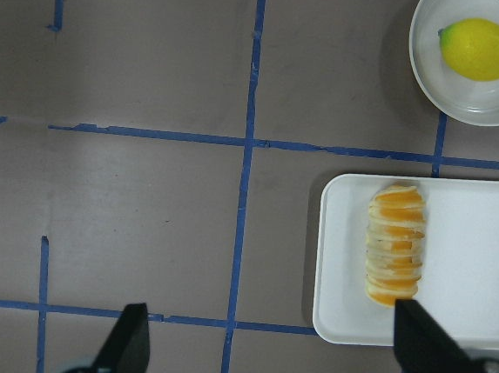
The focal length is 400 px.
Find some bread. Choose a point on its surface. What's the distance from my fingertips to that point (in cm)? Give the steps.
Where the fingertips would meet: at (269, 312), depth ≈ 16.0 cm
Bread: at (394, 244), depth ≈ 47.4 cm
Forward = object depth − fingertip depth = 47.4 − 16.0 = 31.4 cm
Right of the fingertips ≈ 16.9 cm
Down from the fingertips ≈ 3.8 cm
Straight-line distance = √(forward² + right² + down²) = √(31.4² + 16.9² + 3.8²) = 35.9 cm
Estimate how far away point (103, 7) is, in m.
0.486
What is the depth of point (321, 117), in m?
0.500
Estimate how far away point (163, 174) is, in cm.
50.6
